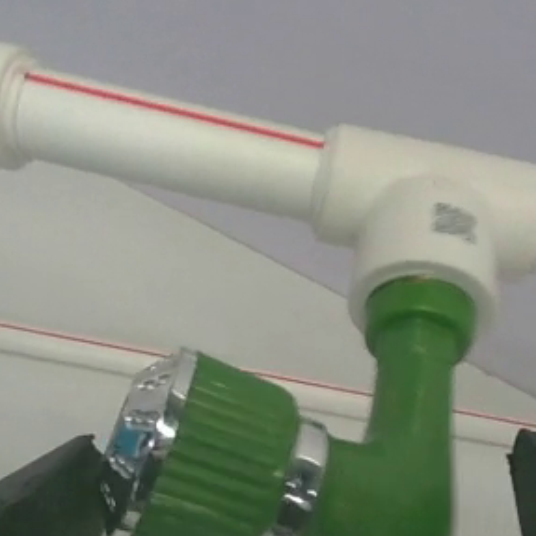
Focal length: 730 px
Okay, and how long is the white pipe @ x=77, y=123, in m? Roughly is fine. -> Around 0.08 m
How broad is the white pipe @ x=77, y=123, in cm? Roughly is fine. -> Around 2 cm
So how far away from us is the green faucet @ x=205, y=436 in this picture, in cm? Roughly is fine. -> Around 13 cm
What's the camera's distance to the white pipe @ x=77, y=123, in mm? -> Around 185 mm
